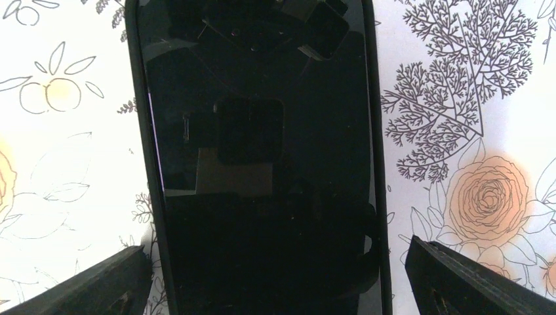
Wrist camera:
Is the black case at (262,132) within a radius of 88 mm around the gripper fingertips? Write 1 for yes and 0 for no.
1
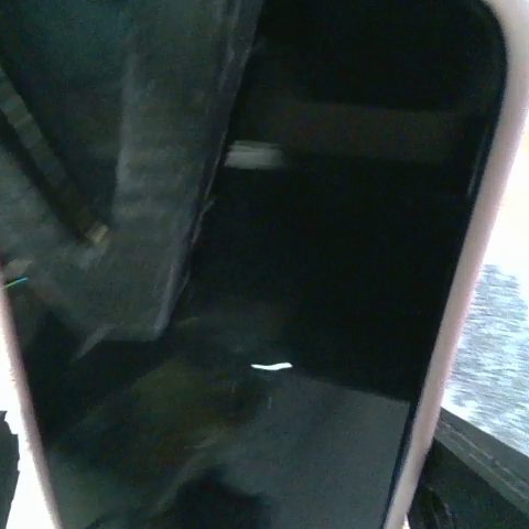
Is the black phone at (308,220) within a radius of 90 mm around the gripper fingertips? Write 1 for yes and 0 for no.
1
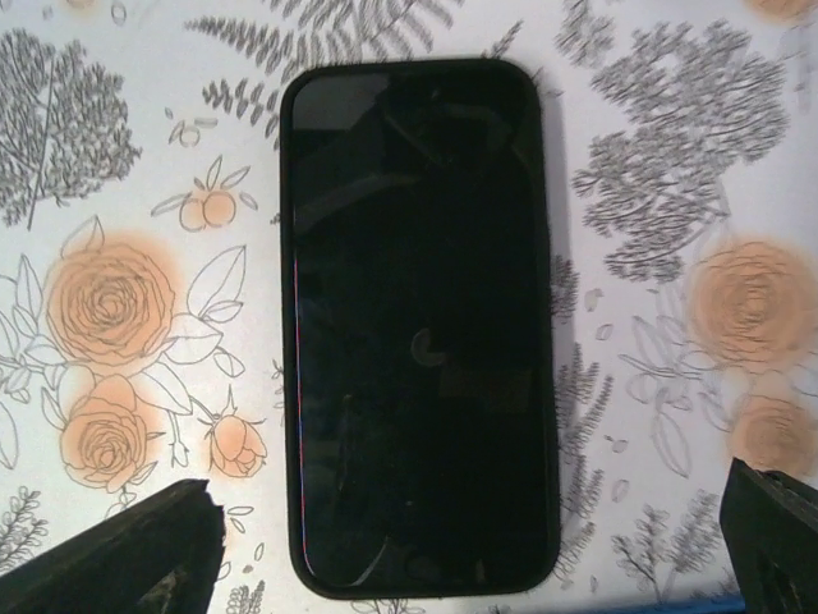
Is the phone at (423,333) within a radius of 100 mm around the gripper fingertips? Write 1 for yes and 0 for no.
1
